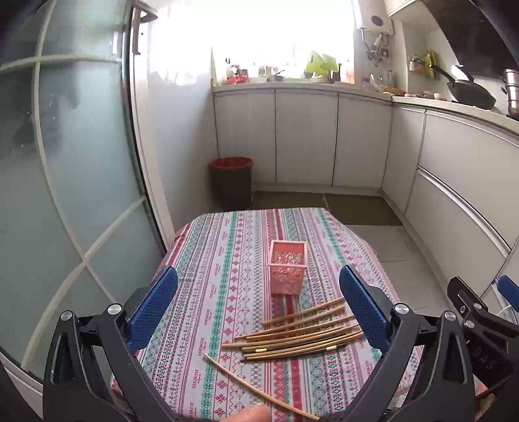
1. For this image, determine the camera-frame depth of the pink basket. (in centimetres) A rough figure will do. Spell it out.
forty-three centimetres
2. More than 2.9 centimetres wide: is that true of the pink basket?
yes
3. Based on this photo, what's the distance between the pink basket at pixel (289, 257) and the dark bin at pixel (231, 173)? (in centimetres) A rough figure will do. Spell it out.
seventy-eight centimetres
